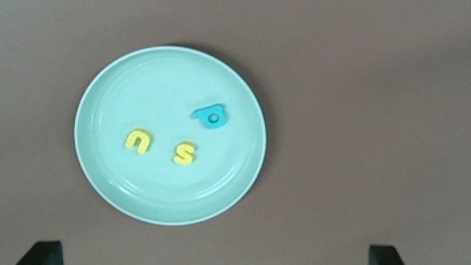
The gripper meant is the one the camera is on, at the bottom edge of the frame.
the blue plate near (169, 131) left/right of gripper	left
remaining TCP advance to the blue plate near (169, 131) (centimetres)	39.2
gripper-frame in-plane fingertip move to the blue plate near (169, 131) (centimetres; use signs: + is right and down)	[-7.8, 5.5]
